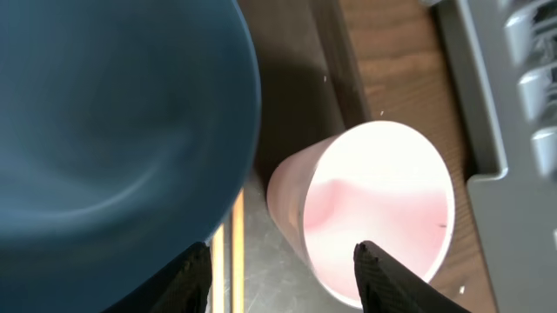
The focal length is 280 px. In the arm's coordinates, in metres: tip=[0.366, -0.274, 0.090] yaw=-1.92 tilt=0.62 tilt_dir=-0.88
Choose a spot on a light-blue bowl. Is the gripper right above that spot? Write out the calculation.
Light-blue bowl: pixel (130, 91)
Where the gripper would land: (231, 218)
Gap right in the image ~ -0.060 m
Gap up in the image ~ 0.075 m
Image right, in the arm's axes = (cos(yaw), sin(yaw)) = (cos(-1.92), sin(-1.92)) = (-0.342, -0.940)
Image up, in the arm's axes = (-sin(yaw), cos(yaw)) = (0.940, -0.342)
Move = gap right * image right + gap up * image up = -0.060 * (-0.342, -0.940) + 0.075 * (0.940, -0.342) = (0.091, 0.031) m
New position = tip + move = (0.366, -0.274) + (0.091, 0.031) = (0.457, -0.243) m
Length of the move = sqrt(0.091**2 + 0.031**2) = 0.096 m
Lined up (within 0.02 m)? 0.096 >= 0.02, so no
